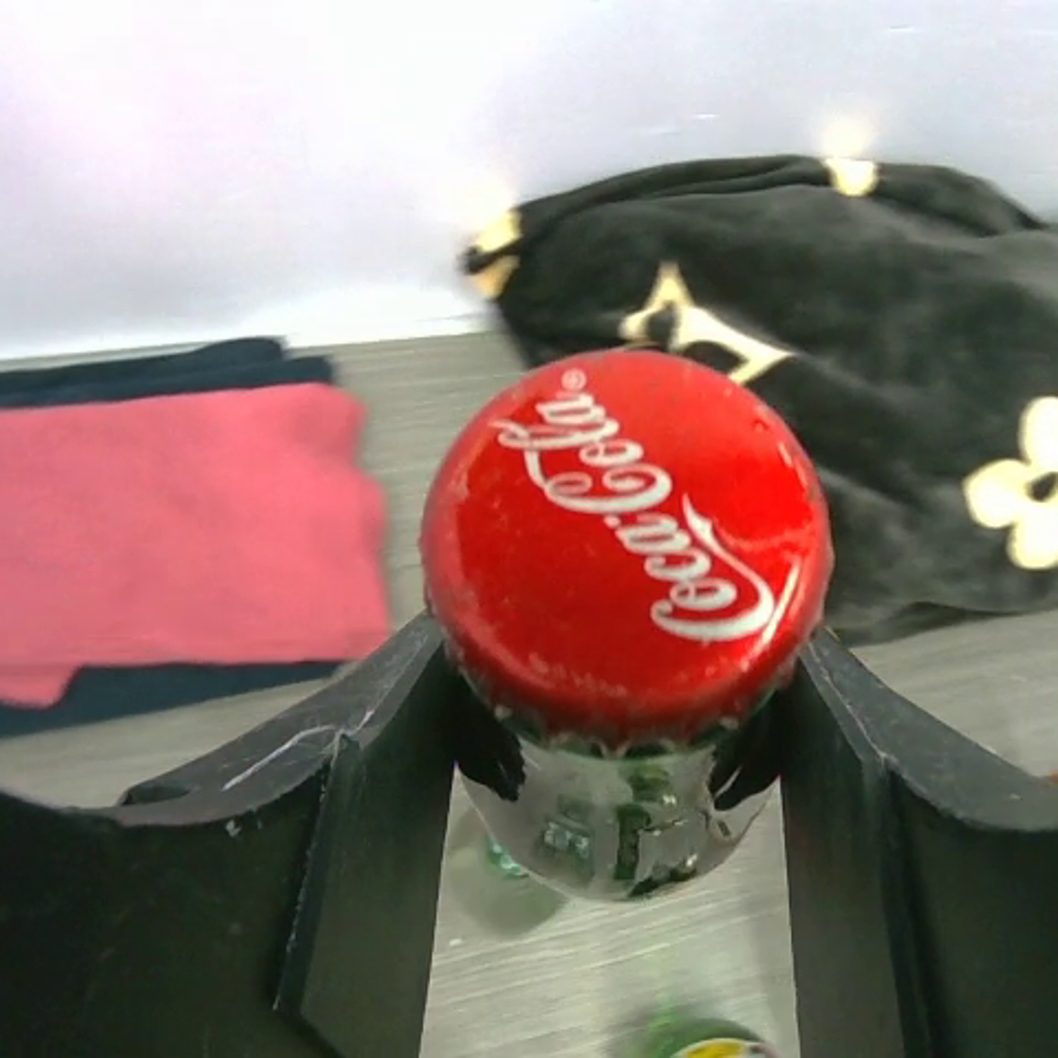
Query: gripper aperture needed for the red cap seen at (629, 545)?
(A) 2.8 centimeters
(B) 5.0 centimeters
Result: (B) 5.0 centimeters
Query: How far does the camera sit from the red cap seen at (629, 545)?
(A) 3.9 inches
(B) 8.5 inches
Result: (A) 3.9 inches
